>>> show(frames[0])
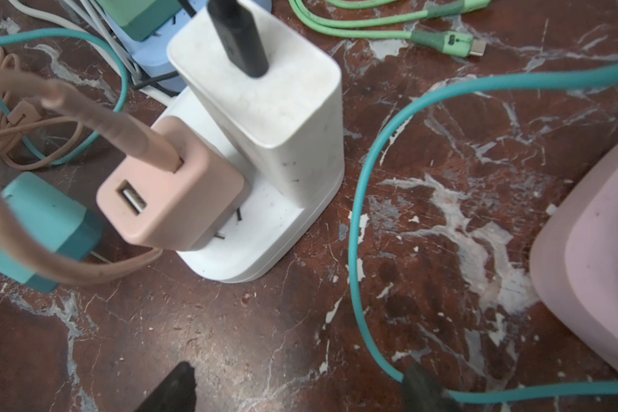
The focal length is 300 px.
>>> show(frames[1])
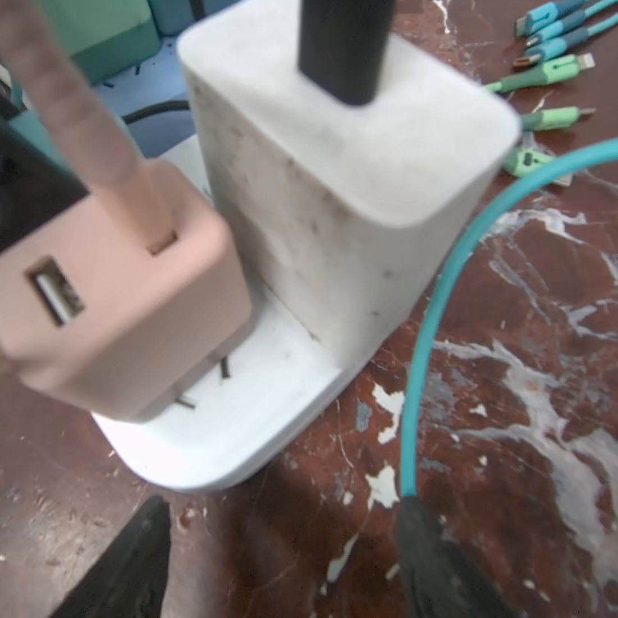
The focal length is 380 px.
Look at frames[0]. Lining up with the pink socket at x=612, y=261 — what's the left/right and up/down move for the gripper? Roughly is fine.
11cm to the right / 2cm up
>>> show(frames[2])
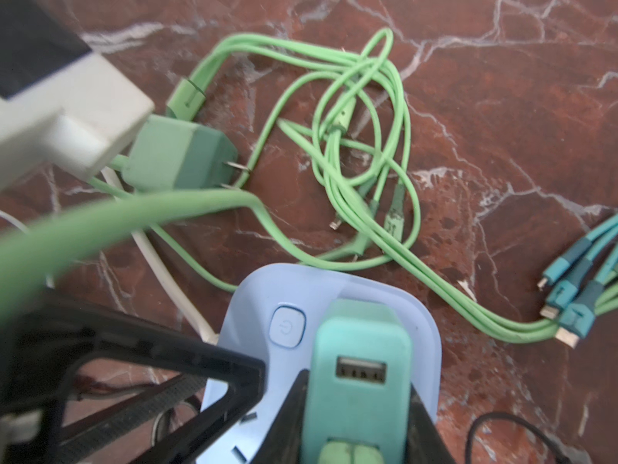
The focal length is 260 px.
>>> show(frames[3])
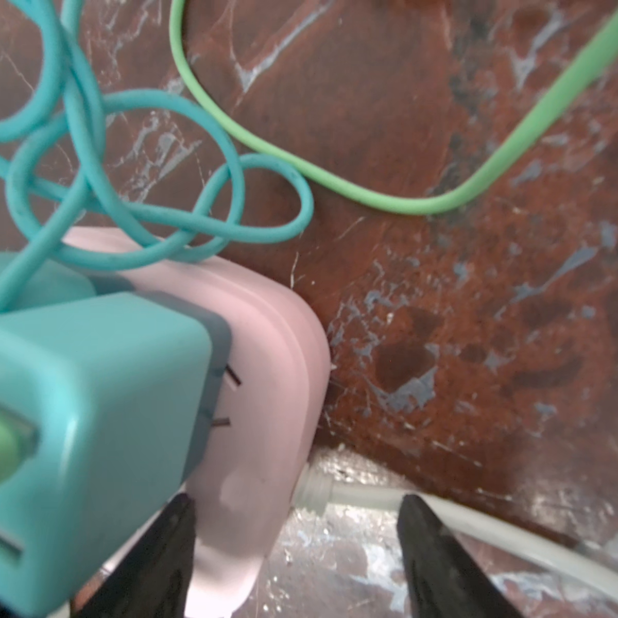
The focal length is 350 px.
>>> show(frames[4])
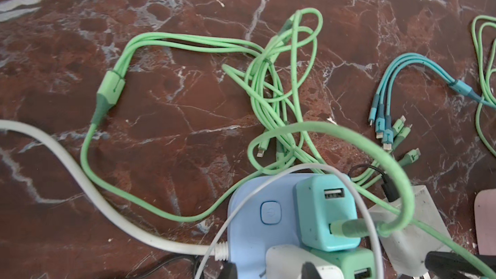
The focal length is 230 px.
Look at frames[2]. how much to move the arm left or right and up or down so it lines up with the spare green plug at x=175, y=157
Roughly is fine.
9cm to the left / 6cm up
